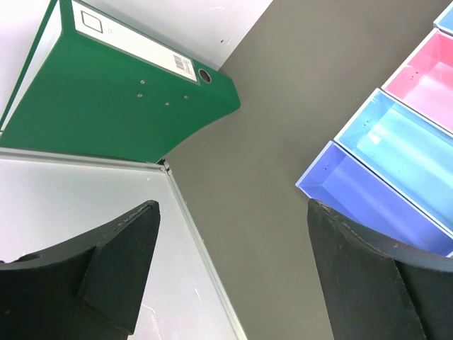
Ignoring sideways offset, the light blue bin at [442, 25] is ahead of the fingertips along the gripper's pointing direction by 21 centimetres.
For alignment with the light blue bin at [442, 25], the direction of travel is right.
